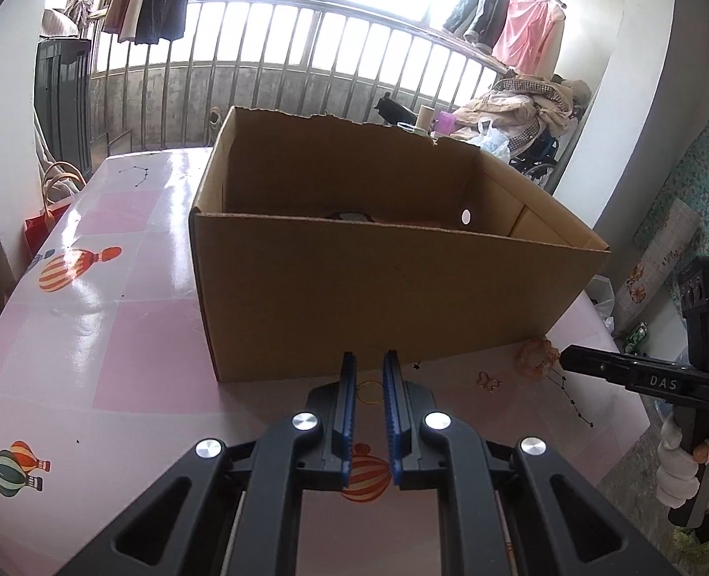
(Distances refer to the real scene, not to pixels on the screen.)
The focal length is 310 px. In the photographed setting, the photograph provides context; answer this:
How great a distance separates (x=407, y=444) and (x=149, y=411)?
0.477 feet

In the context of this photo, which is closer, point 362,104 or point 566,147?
point 566,147

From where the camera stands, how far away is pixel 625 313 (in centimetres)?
105.3

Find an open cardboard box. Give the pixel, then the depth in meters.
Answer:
[384,292], 0.143 meters

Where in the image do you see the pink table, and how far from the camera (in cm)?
[113,342], 15.7 cm

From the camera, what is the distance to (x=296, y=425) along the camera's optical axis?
0.250ft

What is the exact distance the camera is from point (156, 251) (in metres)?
0.231

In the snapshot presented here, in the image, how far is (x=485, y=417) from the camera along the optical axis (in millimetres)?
183

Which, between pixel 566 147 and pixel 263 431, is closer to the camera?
pixel 263 431

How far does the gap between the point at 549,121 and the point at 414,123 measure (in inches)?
26.89

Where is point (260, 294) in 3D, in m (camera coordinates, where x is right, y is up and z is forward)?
(-0.039, -0.003, 0.124)

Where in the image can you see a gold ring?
(369,391)

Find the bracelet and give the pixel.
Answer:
(536, 354)

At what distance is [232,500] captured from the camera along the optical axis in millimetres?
62

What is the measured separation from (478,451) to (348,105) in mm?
2068

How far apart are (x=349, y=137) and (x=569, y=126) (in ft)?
4.833

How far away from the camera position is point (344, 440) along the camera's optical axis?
7.5 cm

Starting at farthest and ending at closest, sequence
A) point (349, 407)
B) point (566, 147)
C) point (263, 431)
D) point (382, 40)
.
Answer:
point (382, 40) > point (566, 147) > point (263, 431) > point (349, 407)

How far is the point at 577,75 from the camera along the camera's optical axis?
1194mm

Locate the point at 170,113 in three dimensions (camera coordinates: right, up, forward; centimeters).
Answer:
(-113.5, 106.7, 143.0)

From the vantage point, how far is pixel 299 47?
54.82 inches
